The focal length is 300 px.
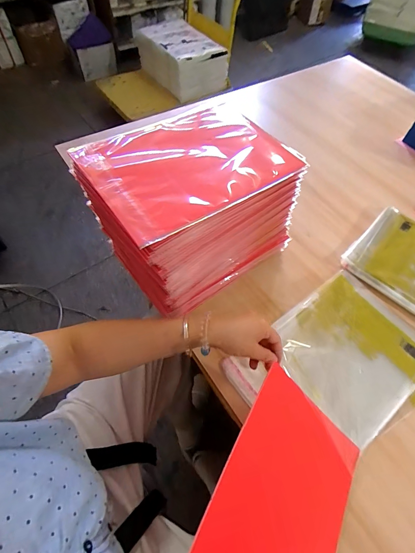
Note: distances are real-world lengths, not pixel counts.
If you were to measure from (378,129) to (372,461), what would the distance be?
3.083 ft

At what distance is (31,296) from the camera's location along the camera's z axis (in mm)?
1406

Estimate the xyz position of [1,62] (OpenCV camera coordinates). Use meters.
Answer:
(-1.448, -1.509, 2.113)

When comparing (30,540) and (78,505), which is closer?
(30,540)

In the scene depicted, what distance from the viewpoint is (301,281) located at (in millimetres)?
629

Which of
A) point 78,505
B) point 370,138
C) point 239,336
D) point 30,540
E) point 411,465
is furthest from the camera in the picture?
point 370,138

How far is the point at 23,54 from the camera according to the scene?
215.9cm

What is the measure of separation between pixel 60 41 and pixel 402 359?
2.66 meters

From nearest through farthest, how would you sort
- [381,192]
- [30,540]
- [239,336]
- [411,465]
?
[30,540]
[239,336]
[411,465]
[381,192]

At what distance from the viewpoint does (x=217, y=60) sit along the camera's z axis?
1.85 metres

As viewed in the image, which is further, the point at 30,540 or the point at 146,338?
the point at 146,338

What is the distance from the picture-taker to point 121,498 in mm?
473

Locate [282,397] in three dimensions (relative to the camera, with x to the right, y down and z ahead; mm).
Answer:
(104, 166, 415)

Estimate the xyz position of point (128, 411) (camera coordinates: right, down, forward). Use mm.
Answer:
(-148, 251, 564)

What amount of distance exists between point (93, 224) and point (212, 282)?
5.397 ft

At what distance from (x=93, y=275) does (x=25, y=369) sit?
4.147ft

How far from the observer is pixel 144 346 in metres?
0.41

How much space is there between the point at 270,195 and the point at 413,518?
50.8cm

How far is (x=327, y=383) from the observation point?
1.648ft

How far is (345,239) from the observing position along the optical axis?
69.1 centimetres

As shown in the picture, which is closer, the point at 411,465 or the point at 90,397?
the point at 411,465

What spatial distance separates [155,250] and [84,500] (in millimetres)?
275

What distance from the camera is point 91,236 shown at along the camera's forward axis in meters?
1.99
